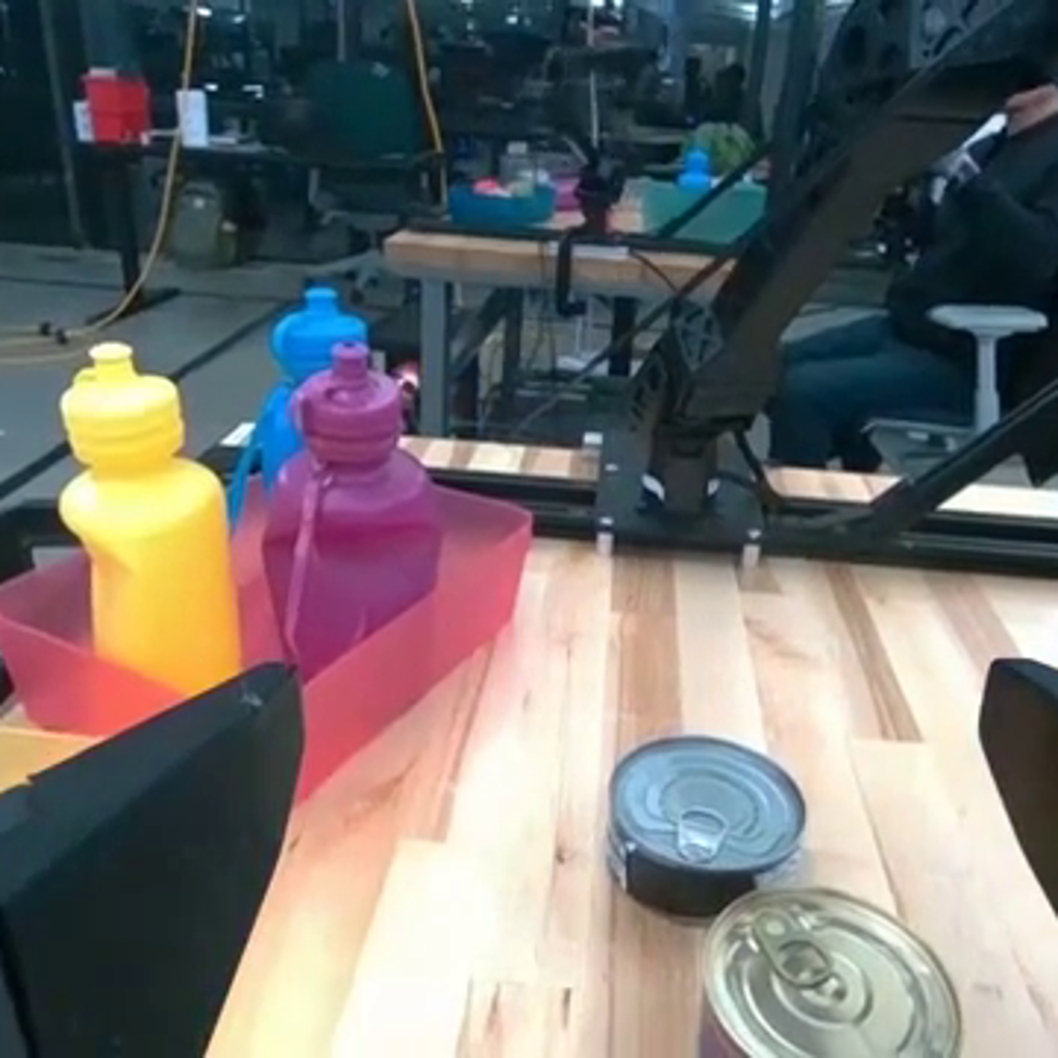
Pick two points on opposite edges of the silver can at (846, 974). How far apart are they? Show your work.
Actual size ≈ 8.4 cm
Edge pixels: (703, 974), (944, 974)
Apparent size = 944 - 703 = 241 px
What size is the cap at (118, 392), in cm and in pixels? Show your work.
Actual size ≈ 4.9 cm
Edge pixels: (113, 346), (128, 463)
Apparent size = sqrt((128 - 113)^2 + (463 - 346)^2) = 118 px
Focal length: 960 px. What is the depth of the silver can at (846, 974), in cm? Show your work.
Distance from the camera = focal length * actual size / apparent size = 960 * 8.4 / 241 = 33.5 cm
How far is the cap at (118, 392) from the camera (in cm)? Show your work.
Distance from the camera = focal length * actual size / apparent size = 960 * 4.9 / 118 = 39.9 cm
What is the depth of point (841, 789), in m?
0.477
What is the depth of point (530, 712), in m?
0.517
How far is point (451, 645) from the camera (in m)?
0.535
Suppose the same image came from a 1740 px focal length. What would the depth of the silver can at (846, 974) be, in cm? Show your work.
Distance from the camera = focal length * actual size / apparent size = 1740 * 8.4 / 241 = 60.6 cm
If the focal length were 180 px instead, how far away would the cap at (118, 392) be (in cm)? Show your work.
Distance from the camera = focal length * actual size / apparent size = 180 * 4.9 / 118 = 7.5 cm
